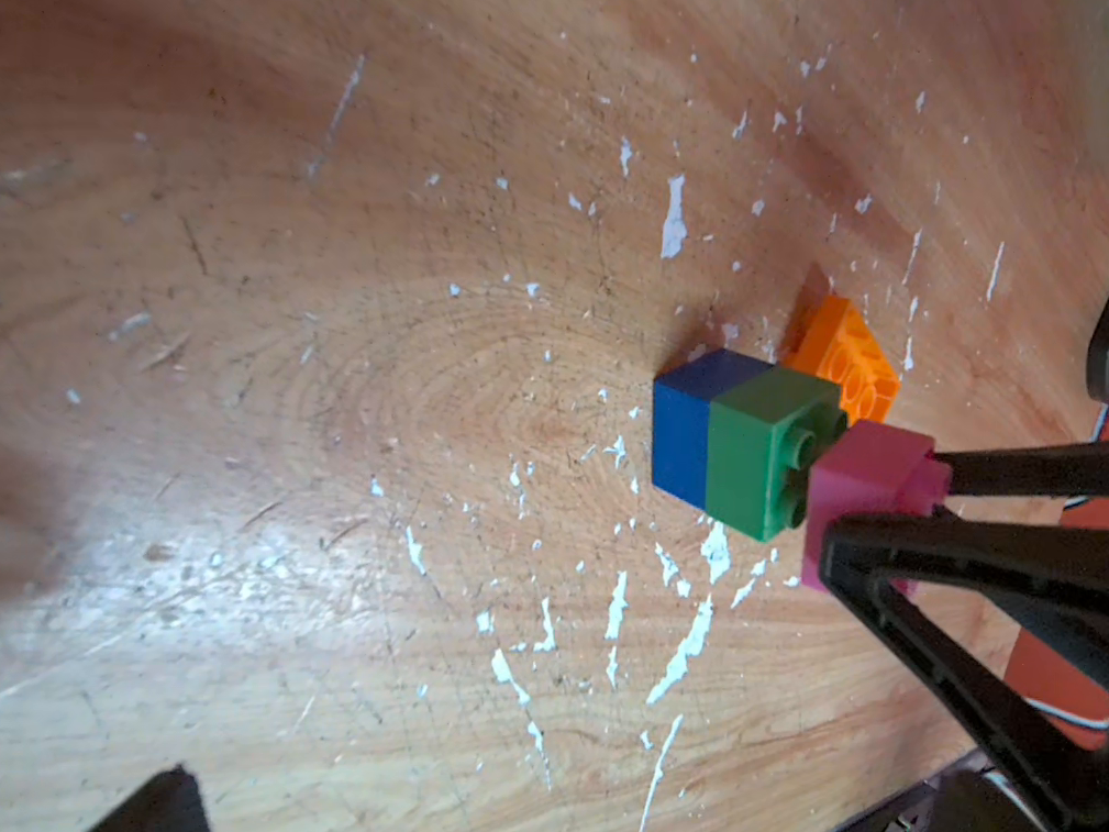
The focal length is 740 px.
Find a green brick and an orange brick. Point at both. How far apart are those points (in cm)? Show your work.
Green brick: at (782, 417), depth ≈ 17.8 cm
Orange brick: at (840, 352), depth ≈ 24.5 cm
Offset across the image ≈ 4.3 cm
Depth offset = 24.5 - 17.8 = 6.7 cm
Total distance = √(offset across the image² + depth offset²) = √(4.3² + 6.7²) = 8.0 cm
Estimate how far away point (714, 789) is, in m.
0.30
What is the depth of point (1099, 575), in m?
0.14
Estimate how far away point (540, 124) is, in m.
0.15
